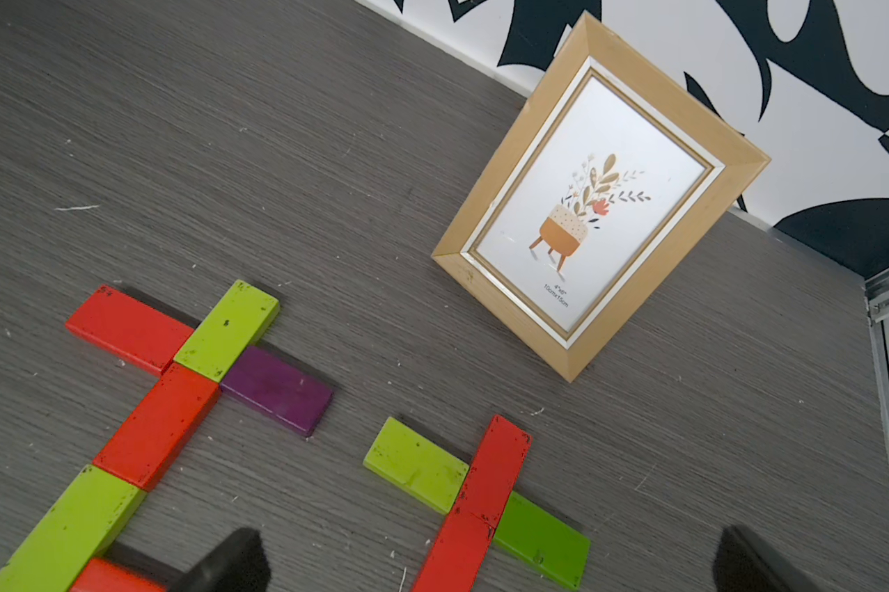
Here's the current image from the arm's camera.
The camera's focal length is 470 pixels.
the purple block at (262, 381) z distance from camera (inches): 11
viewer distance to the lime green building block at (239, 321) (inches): 12
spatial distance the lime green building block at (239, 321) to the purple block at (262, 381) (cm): 4
